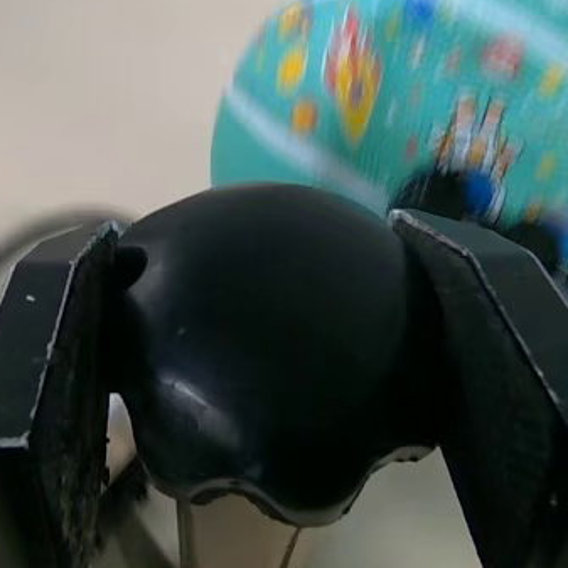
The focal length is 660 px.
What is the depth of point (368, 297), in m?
0.08
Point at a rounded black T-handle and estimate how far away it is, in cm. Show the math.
Position in the image: (260, 329)
Opposite edges: (122, 395), (411, 360)
Size in pixels = √((411 - 122)² + (395 - 360)²) = 291 px
True size ≈ 3.4 cm
Depth = focal length × true size / size in pixels = 660 × 3.4 / 291 = 7.7 cm
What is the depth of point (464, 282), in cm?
7.4
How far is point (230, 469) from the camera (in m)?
0.07
